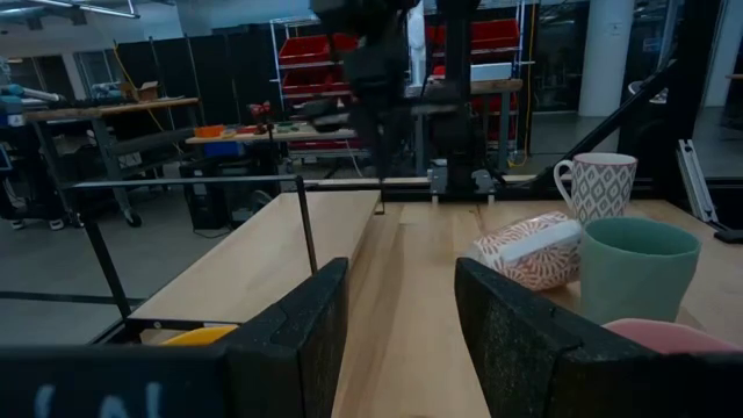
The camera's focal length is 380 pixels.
Q1. For alignment with the teal-green mug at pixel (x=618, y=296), would you move the gripper left or right?
A1. Right.

Q2. Tell me whether the jaws would still fall short of the teal-green mug once pushed 10 inches along their axis. (yes/no)
A2. No.

Q3. In the wrist image, what vertical offset does the teal-green mug have from the end effector's pointing axis? No need to be exact.
A3. Down 5 inches.

